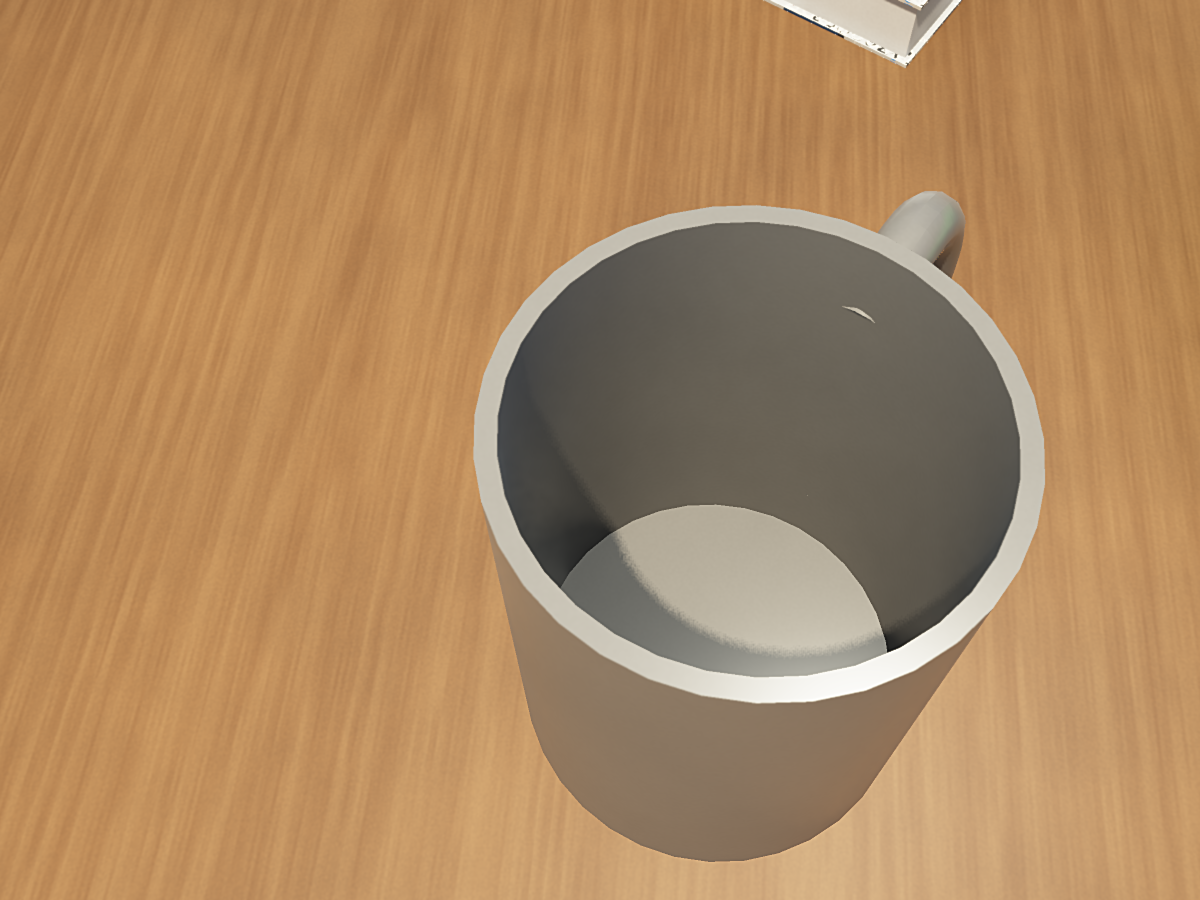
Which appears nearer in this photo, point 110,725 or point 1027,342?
point 110,725

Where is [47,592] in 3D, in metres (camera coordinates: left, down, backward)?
(0.112, 0.029, -0.254)

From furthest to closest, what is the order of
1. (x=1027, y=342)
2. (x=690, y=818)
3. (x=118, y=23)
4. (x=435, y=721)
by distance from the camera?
(x=118, y=23)
(x=1027, y=342)
(x=435, y=721)
(x=690, y=818)

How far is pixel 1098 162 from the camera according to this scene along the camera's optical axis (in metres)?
0.303

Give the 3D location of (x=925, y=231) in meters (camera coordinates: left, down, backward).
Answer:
(-0.049, -0.033, -0.190)

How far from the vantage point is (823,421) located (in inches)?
8.52

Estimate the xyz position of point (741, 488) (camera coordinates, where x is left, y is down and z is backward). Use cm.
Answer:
(-2.8, 0.8, -24.8)

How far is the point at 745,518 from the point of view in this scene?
0.835ft

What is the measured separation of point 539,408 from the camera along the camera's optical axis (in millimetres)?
187

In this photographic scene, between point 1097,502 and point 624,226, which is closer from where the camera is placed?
point 1097,502

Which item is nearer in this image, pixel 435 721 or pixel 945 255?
pixel 945 255

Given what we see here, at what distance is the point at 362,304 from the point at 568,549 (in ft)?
0.279

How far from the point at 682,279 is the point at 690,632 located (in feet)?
0.271

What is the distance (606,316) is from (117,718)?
0.130m

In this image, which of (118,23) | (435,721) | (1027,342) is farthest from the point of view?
(118,23)

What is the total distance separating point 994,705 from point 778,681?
0.111 meters

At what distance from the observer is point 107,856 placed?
0.750ft

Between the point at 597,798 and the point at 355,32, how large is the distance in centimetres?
21.4

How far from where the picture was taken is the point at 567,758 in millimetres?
209

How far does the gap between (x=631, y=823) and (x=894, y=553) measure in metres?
0.066

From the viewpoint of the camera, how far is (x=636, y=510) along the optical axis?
0.251 meters

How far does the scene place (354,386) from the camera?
276mm

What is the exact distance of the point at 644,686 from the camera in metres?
0.148
